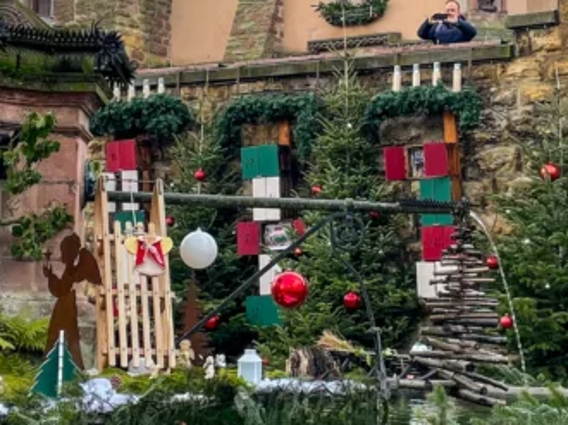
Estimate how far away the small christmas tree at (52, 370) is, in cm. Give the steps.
Edges: (62, 334), (36, 396)
Actual size ≈ 27.7 cm
Apparent size = sqrt((62 - 36)^2 + (396 - 334)^2) = 67 px
Focal length ≈ 1460 px
Depth = focal length * actual size / apparent size = 1460 * 27.7 / 67 = 603.6 cm
